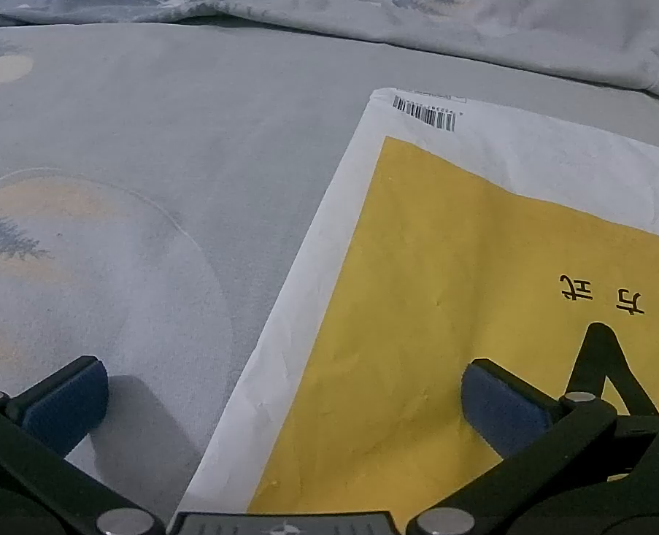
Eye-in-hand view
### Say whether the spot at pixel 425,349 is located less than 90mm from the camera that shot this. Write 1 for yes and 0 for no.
0

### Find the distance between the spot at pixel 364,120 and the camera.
243mm

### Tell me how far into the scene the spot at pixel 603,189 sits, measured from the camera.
246mm

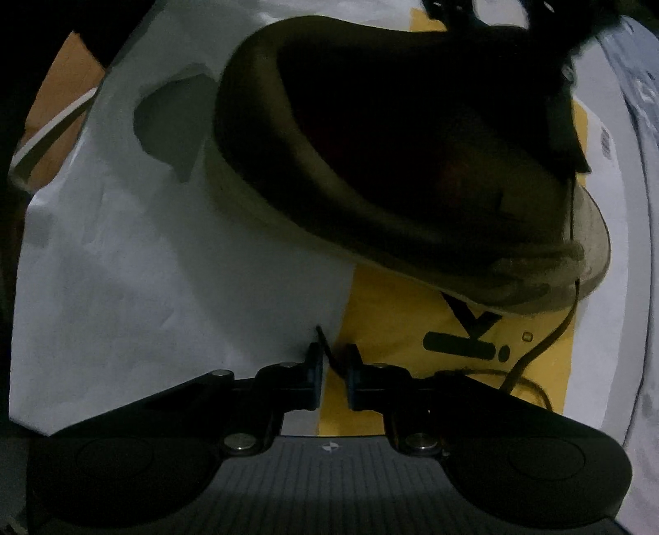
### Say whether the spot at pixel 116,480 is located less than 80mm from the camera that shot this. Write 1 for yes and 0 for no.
1

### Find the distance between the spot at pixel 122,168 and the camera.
130mm

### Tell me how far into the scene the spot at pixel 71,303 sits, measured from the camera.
121mm

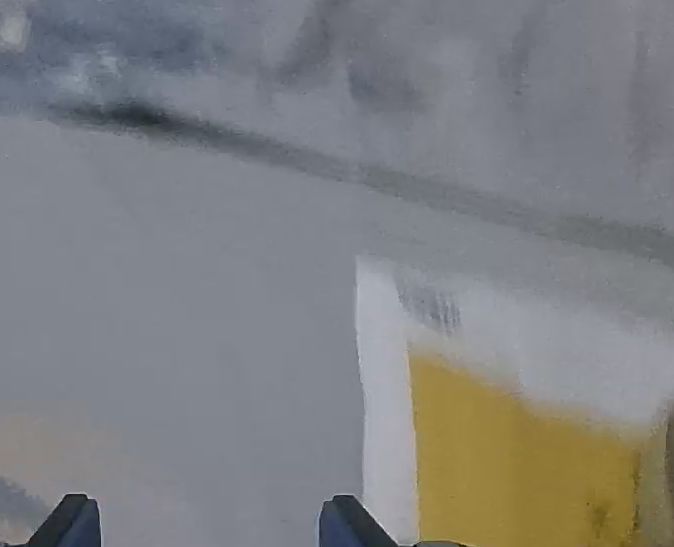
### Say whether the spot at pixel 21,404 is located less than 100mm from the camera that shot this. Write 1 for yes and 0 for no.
0

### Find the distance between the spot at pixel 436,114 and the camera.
686mm

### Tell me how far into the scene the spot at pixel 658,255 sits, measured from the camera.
591mm

